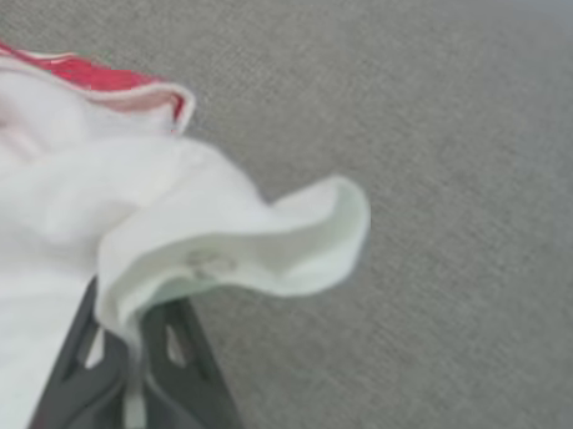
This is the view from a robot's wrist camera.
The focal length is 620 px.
Which is farther from the spot the photo was taken from, pixel [9, 4] or pixel [387, 408]?
Pixel [9, 4]
What is the true 3D distance from pixel [312, 76] to pixel [340, 415]?
Approximately 13.3 centimeters
How far does pixel [521, 165] lie from the point of view of this shot?
Approximately 26.2 centimeters
Depth reading at pixel [212, 51]?
Approximately 25.1 centimeters
I need the actual distance from pixel [212, 51] to pixel [9, 4], not the on-screen one.
Approximately 8.8 centimeters
Is pixel [312, 76] at less than 35 centimeters from the camera?
Yes
